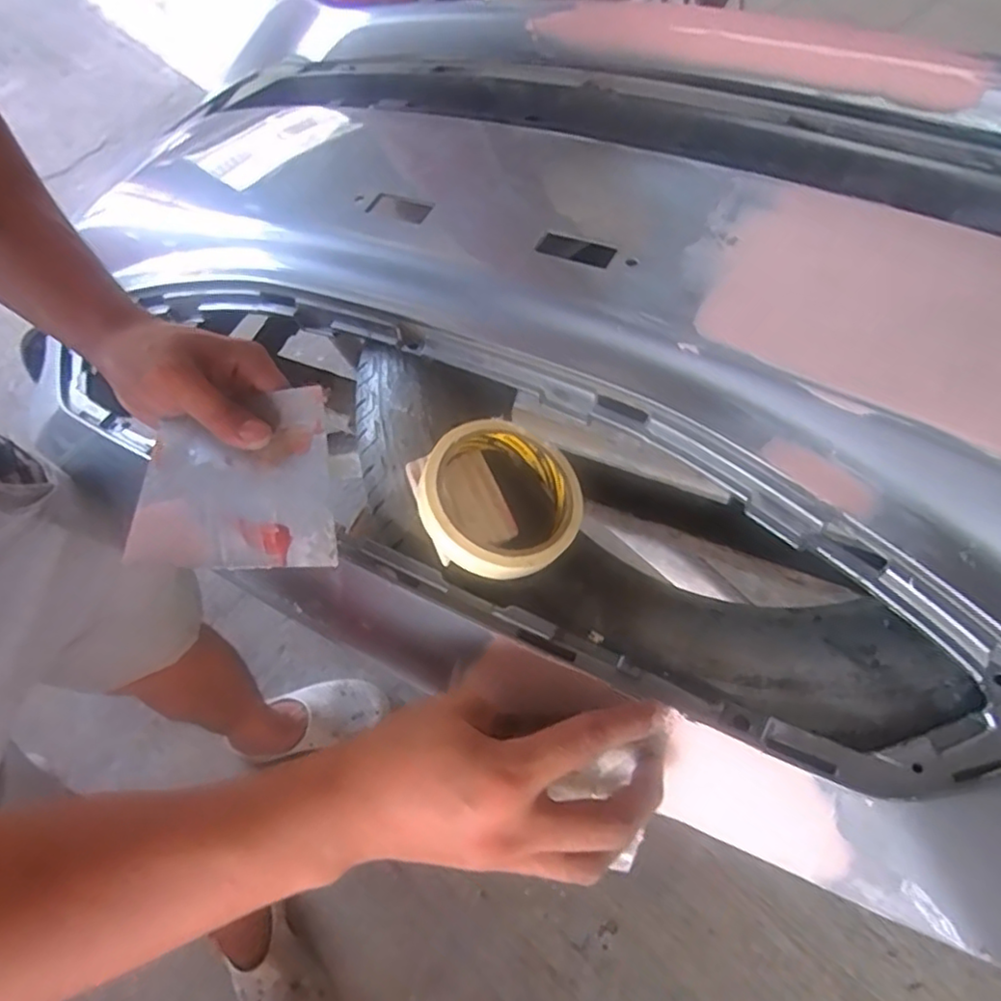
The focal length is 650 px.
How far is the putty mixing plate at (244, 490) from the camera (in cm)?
36.5
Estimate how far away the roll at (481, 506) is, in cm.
38.7
